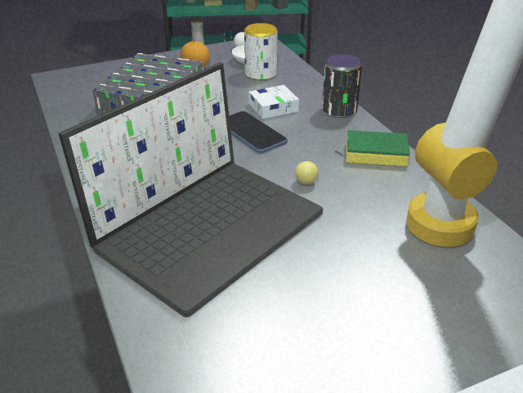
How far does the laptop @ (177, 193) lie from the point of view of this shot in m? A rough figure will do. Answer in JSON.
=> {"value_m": 0.99}
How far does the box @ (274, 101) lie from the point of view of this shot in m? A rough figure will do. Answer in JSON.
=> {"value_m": 1.23}
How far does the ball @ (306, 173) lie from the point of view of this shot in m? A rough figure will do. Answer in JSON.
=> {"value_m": 1.01}
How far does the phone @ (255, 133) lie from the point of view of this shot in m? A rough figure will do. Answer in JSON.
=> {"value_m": 1.17}
